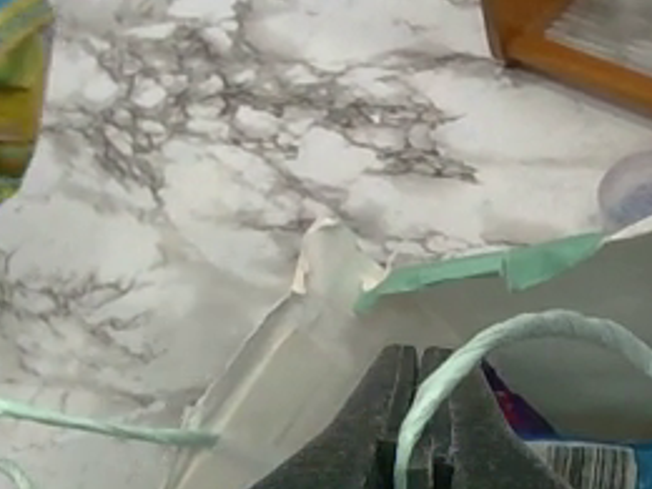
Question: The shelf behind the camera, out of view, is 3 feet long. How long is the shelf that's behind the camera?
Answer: 3 feet

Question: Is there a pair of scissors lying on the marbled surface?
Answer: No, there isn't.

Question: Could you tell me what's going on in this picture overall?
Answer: A dark gripper reaches in from the bottom edge, over what looks like an open paper bag with pale green edging and cord handles. The bag sits on a white surface with grey-brown marbling, and something with a barcode shows at the lower right. Part of a wooden-framed object is in the top right corner, and something yellow and green is at the left edge.

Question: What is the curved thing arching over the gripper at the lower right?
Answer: A pale green twisted cord handle

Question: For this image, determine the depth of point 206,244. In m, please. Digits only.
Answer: 0.61

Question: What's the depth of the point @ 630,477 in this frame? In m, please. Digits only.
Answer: 0.32

